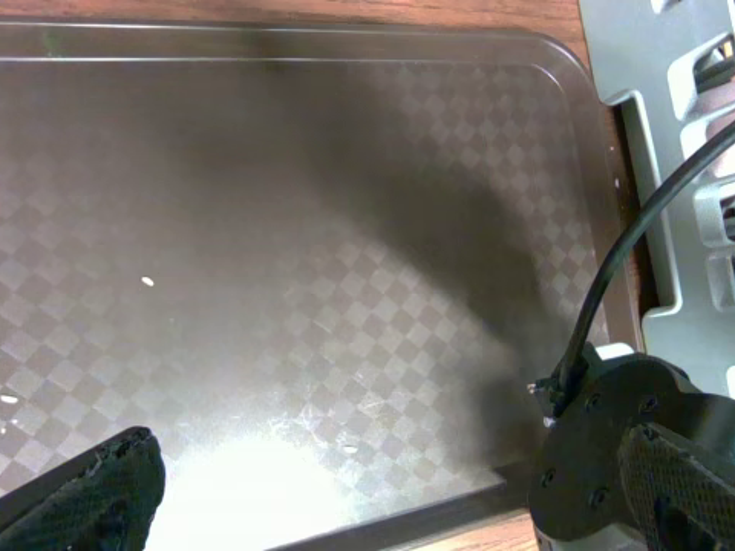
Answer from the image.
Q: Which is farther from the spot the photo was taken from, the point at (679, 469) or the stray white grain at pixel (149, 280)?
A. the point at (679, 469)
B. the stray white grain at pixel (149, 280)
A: B.
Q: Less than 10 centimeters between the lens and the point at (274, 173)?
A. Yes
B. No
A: B.
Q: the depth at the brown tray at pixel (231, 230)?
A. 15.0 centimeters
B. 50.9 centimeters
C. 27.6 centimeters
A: C.
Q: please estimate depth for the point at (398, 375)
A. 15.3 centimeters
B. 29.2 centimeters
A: B.
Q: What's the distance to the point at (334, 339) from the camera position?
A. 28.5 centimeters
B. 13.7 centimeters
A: A.
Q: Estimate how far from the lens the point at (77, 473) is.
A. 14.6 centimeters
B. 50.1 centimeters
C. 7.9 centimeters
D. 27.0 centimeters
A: C.
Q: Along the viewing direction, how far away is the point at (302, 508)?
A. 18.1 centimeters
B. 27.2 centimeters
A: B.
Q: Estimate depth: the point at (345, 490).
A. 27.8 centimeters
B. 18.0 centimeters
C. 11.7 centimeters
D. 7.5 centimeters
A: A.
